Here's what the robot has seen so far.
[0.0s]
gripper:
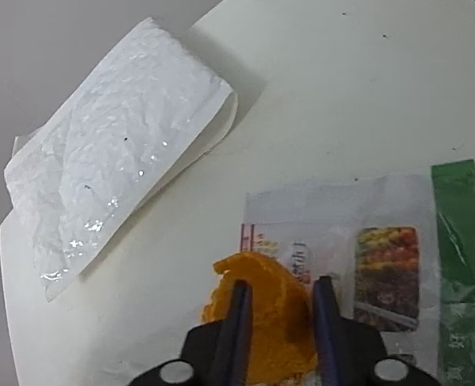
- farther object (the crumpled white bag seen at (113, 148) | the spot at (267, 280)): The crumpled white bag seen at (113, 148).
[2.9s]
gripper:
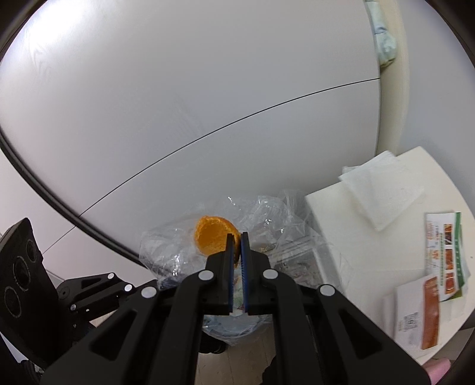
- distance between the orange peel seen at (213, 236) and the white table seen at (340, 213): 243 mm.
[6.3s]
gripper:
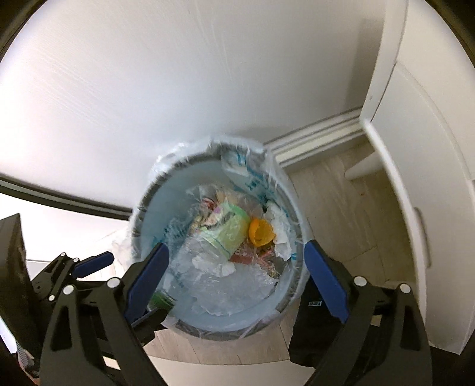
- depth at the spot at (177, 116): 275 mm.
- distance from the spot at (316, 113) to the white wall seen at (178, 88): 307 mm.
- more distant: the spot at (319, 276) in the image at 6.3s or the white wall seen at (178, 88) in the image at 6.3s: The white wall seen at (178, 88) in the image at 6.3s.
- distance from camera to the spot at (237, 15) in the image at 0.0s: 244 mm.
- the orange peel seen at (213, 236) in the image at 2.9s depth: 139 mm.
